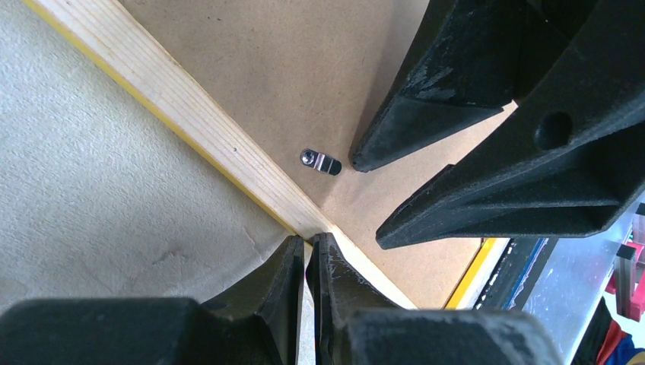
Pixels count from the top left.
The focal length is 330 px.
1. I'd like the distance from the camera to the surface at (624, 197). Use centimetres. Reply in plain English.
The surface at (624, 197) appears at a camera distance of 9.3 centimetres.
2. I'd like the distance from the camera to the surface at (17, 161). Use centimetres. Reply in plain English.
The surface at (17, 161) appears at a camera distance of 9.4 centimetres.
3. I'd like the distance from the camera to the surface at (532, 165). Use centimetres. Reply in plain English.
The surface at (532, 165) appears at a camera distance of 8.1 centimetres.
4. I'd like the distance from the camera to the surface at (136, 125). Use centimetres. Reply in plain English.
The surface at (136, 125) appears at a camera distance of 10.9 centimetres.
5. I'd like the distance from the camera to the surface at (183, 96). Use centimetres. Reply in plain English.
The surface at (183, 96) appears at a camera distance of 9.9 centimetres.
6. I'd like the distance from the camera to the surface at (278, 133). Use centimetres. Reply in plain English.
The surface at (278, 133) appears at a camera distance of 13.3 centimetres.
